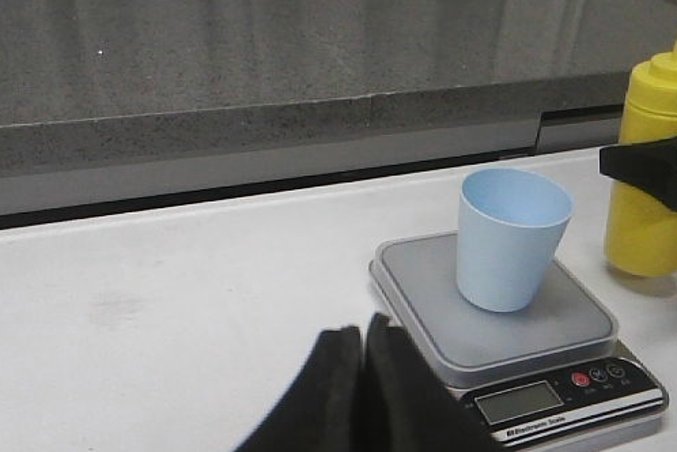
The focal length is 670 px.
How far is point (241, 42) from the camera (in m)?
0.73
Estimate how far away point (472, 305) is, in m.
0.48
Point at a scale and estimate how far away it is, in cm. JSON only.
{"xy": [545, 376], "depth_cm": 44.6}
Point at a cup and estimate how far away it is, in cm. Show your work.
Position in the image: (494, 257)
Edge pixels: (494, 311), (522, 171)
Size in the image = √((522 - 494)² + (311 - 171)²) = 143 px
Real size ≈ 10.1 cm
Distance from the camera = focal length × real size / size in the image = 670 × 10.1 / 143 = 47.3 cm
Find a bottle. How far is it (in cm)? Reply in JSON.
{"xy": [673, 97], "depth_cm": 46.1}
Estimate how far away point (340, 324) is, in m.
0.50
